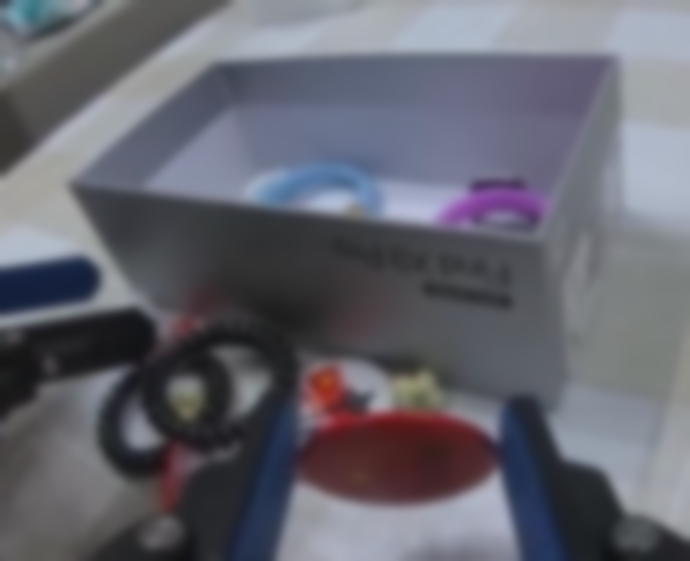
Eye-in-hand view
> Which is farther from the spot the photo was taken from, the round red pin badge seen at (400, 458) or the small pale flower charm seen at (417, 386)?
The small pale flower charm.
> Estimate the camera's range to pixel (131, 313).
19.1 centimetres.
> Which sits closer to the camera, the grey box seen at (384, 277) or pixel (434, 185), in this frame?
The grey box seen at (384, 277).
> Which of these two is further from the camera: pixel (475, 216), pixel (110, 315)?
Pixel (475, 216).
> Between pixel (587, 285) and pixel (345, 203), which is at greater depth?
Pixel (345, 203).
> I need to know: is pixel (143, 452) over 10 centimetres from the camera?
Yes.
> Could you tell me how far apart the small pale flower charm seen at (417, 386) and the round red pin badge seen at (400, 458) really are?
6.2 centimetres.
